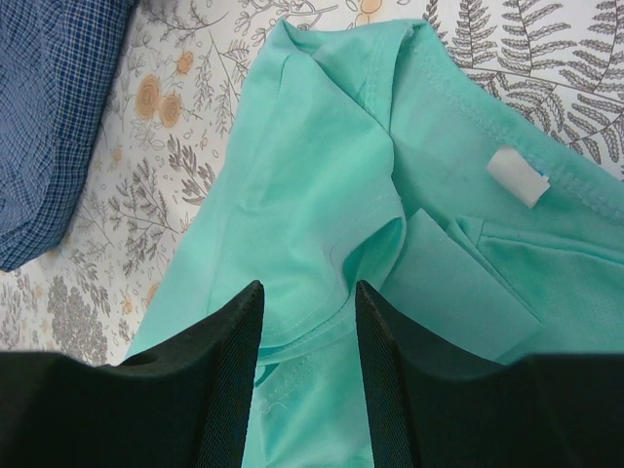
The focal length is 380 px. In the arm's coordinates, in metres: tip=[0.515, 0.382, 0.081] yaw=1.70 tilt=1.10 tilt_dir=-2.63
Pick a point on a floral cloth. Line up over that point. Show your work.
Floral cloth: at (547, 56)
Where the gripper would land: (378, 284)
Offset right in the image ~ 0.080 m
Offset up in the image ~ 0.095 m
Image right, in the arm's axes = (cos(yaw), sin(yaw)) = (cos(1.70), sin(1.70)) = (-0.129, 0.992)
Image up, in the arm's axes = (-sin(yaw), cos(yaw)) = (-0.992, -0.129)
Move = offset right * image right + offset up * image up = 0.080 * (-0.129, 0.992) + 0.095 * (-0.992, -0.129) = (-0.105, 0.067) m
Goal = tip + move = (0.515, 0.382) + (-0.105, 0.067) = (0.410, 0.449) m
Distance to move = sqrt((-0.105)**2 + 0.067**2) = 0.125 m
Lined up to begin with (within 0.02 m)? 0.125 >= 0.02, so no
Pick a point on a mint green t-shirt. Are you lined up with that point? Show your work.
Mint green t-shirt: at (354, 179)
Where the gripper would land: (378, 284)
Offset right in the image ~ -0.007 m
Offset up in the image ~ 0.053 m
Image right, in the arm's axes = (cos(yaw), sin(yaw)) = (cos(1.70), sin(1.70)) = (-0.129, 0.992)
Image up, in the arm's axes = (-sin(yaw), cos(yaw)) = (-0.992, -0.129)
Move = offset right * image right + offset up * image up = -0.007 * (-0.129, 0.992) + 0.053 * (-0.992, -0.129) = (-0.052, -0.014) m
Goal = tip + move = (0.515, 0.382) + (-0.052, -0.014) = (0.463, 0.368) m
Distance to move = sqrt((-0.052)**2 + (-0.014)**2) = 0.054 m
Lined up (within 0.02 m)? 0.054 >= 0.02, so no
